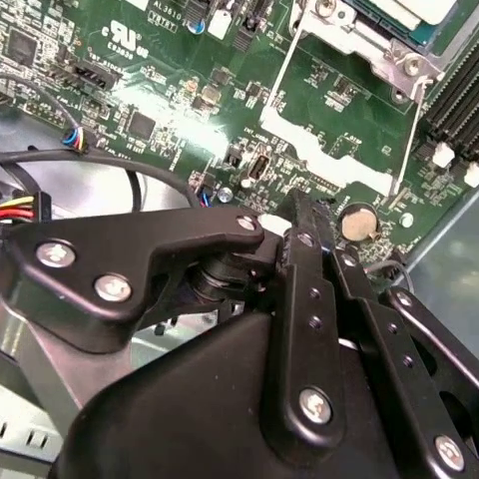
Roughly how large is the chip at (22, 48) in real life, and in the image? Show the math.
Real size ~ 1.2 cm
Endpoints: (7, 43), (35, 52)
Size in pixels = sqrt((35 - 7)**2 + (52 - 43)**2) = 29 px
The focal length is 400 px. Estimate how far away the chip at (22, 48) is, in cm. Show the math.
Distance from the camera = focal length * real size / size in pixels = 400 * 1.2 / 29 = 16.6 cm
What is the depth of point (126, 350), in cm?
7.2
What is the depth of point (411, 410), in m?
0.07
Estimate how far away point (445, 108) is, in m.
0.18
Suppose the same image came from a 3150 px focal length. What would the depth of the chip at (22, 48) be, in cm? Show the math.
Distance from the camera = focal length * real size / size in pixels = 3150 * 1.2 / 29 = 130.3 cm
